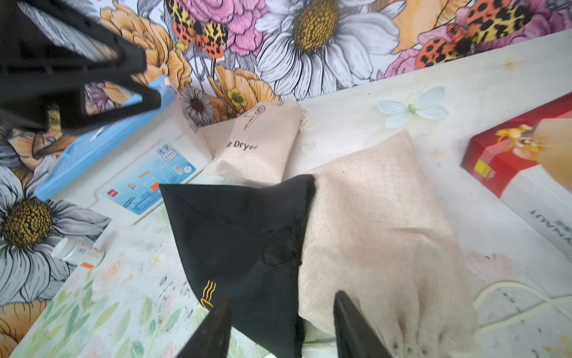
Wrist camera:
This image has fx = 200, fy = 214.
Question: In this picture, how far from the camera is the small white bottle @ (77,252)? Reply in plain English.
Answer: Along the camera's viewing axis, the small white bottle @ (77,252) is 43.5 cm out.

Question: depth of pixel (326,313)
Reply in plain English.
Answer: Pixel (326,313) lies at roughly 16.5 cm from the camera.

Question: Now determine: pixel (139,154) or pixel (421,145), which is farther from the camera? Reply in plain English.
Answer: Checking pixel (139,154) against pixel (421,145), the farther from the camera turns out to be pixel (139,154).

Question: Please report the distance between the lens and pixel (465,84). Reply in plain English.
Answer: From the lens, pixel (465,84) is about 33.0 cm away.

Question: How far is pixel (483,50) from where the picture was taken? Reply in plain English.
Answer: The photo places pixel (483,50) at a depth of 37.6 cm.

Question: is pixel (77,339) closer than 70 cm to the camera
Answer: Yes.

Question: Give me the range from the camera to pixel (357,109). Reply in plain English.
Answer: Pixel (357,109) appears at a camera distance of 40.7 cm.

